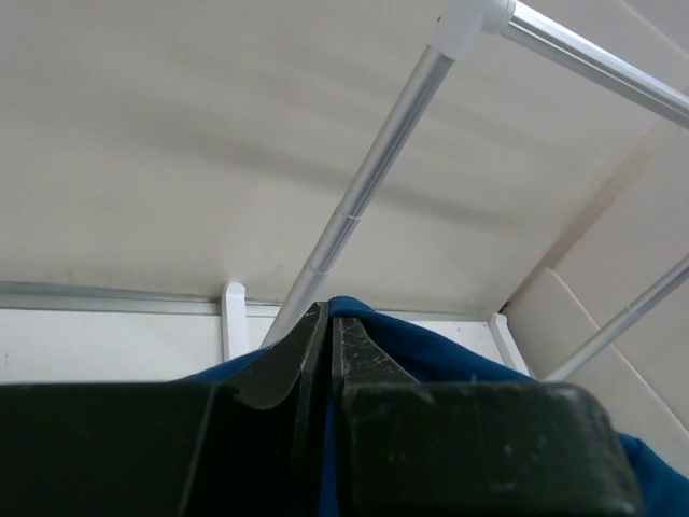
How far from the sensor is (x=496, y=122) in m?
0.581

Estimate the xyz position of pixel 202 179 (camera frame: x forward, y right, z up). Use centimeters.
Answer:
(49.8, -17.1, 10.1)

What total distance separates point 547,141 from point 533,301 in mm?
378

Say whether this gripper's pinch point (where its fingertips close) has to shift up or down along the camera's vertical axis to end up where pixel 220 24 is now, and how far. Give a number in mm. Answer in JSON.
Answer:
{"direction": "up", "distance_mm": 241}

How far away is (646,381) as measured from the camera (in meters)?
0.694

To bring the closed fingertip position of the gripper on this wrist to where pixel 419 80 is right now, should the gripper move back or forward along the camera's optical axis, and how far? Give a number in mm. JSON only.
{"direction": "forward", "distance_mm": 128}

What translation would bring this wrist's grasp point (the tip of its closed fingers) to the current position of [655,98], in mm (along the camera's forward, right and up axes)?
(178, 248, 147)

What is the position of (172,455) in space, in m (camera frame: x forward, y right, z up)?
(0.032, -0.013, -0.015)

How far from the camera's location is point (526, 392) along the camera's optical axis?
33 millimetres

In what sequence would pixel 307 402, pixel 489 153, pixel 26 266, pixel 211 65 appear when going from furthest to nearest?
pixel 489 153 → pixel 26 266 → pixel 211 65 → pixel 307 402

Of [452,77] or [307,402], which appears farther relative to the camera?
[452,77]

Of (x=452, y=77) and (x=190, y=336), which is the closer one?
(x=452, y=77)

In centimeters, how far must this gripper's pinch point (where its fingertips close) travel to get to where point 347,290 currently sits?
58.0

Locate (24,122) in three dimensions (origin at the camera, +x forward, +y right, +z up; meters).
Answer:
(0.395, -0.307, 0.135)

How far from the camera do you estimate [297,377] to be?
8.2cm

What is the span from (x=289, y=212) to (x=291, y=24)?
0.234 m

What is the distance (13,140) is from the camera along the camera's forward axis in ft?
1.324

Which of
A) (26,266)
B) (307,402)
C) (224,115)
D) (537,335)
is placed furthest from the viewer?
(537,335)

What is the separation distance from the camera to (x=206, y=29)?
0.390 meters

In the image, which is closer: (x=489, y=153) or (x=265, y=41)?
(x=265, y=41)

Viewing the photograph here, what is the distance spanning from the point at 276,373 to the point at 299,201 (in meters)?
0.498

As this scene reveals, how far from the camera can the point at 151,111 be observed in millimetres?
424

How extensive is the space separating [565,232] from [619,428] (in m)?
0.365

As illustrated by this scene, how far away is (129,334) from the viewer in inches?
20.94

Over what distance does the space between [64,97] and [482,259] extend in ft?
2.212

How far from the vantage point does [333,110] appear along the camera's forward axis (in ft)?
1.610

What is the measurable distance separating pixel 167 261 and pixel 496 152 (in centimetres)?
49.4
